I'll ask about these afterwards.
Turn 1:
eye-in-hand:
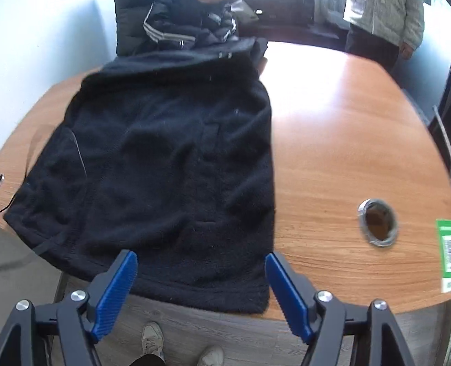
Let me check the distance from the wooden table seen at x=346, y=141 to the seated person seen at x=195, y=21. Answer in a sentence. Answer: Between the wooden table seen at x=346, y=141 and the seated person seen at x=195, y=21, the distance is 90.2 centimetres.
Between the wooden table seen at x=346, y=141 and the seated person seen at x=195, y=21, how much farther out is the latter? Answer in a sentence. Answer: The depth of the seated person seen at x=195, y=21 exceeds that of the wooden table seen at x=346, y=141 by 46.7 centimetres.
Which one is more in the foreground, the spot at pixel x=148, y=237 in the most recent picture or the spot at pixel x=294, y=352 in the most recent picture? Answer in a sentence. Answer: Of the spot at pixel x=148, y=237 in the most recent picture and the spot at pixel x=294, y=352 in the most recent picture, the shallower in depth is the spot at pixel x=148, y=237 in the most recent picture.
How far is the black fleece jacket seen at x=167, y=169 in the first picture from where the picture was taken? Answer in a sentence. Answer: The black fleece jacket seen at x=167, y=169 in the first picture sits 27.6 centimetres from the camera.
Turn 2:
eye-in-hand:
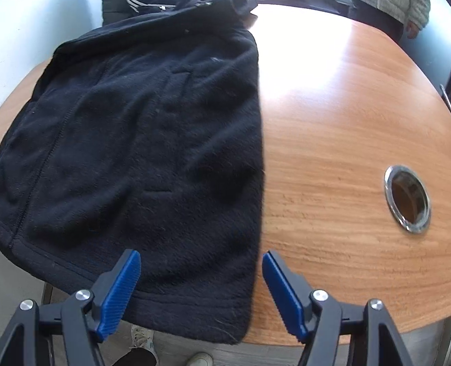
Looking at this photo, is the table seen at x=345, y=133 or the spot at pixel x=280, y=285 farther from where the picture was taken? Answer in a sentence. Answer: Out of the table seen at x=345, y=133 and the spot at pixel x=280, y=285, the one further from the camera is the table seen at x=345, y=133.
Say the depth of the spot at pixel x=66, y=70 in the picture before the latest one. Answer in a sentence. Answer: Judging by eye, the spot at pixel x=66, y=70 in the picture before the latest one is 75.7 centimetres from the camera.
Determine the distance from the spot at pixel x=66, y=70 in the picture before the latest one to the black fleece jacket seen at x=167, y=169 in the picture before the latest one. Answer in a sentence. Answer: The direct distance between the spot at pixel x=66, y=70 in the picture before the latest one and the black fleece jacket seen at x=167, y=169 in the picture before the latest one works out to 106.7 centimetres.
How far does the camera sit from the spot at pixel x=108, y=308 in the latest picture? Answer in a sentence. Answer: From the lens, the spot at pixel x=108, y=308 in the latest picture is about 6.0 centimetres away.
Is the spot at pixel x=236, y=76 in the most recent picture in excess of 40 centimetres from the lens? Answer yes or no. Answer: No
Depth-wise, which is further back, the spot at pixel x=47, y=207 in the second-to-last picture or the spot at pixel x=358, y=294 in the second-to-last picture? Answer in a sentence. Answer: Of the spot at pixel x=47, y=207 in the second-to-last picture and the spot at pixel x=358, y=294 in the second-to-last picture, the camera is farther from the spot at pixel x=47, y=207 in the second-to-last picture.
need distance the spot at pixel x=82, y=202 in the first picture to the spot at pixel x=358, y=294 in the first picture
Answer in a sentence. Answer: Measured in 3D, the distance from the spot at pixel x=82, y=202 in the first picture to the spot at pixel x=358, y=294 in the first picture is 39.1 centimetres.
